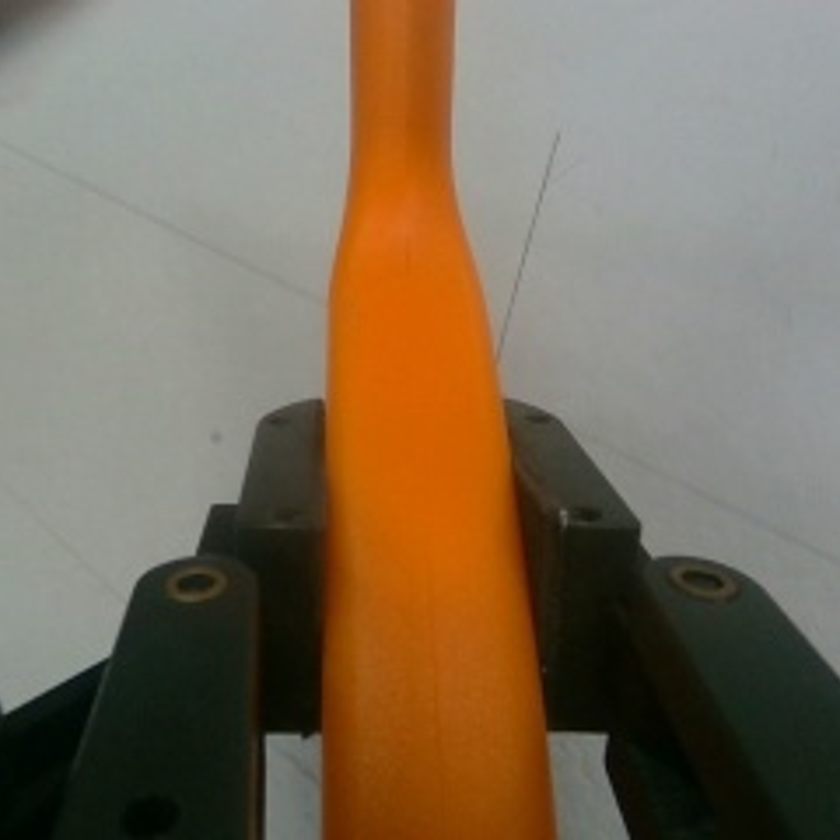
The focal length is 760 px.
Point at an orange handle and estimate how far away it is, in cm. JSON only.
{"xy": [418, 351], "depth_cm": 9.6}
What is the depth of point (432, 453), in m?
0.09
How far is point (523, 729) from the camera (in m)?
0.07
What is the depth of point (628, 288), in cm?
18.6
